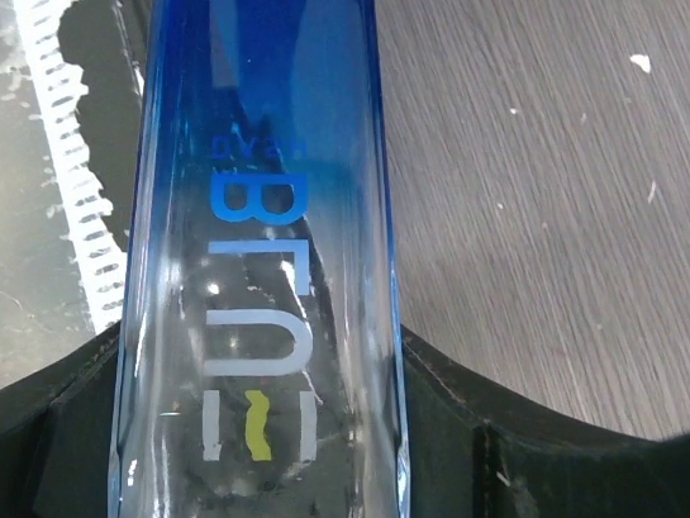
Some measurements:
Is pixel (436, 61) more in the foreground than pixel (326, 304)? (Y/N) N.
Distance between pixel (489, 77) and pixel (20, 389) please
Give it in centimetres. Round it. Spell it out. Twenty-seven centimetres.
ok so pixel (169, 480) and pixel (512, 234), which one is further away from the camera in this shot Pixel (512, 234).
Are the camera and pixel (489, 77) separated by more than 20 centimetres? (Y/N) Y.
Between pixel (169, 480) and pixel (324, 460), what's the distance? Give it in centimetres. Round it. Spell it out. Three centimetres.
Verify: pixel (20, 389) has smaller depth from the camera than pixel (324, 460). (Y/N) Y.
Between pixel (512, 234) and pixel (436, 61), what's the distance? Give it in centimetres. Round it. Spell it out. Ten centimetres.
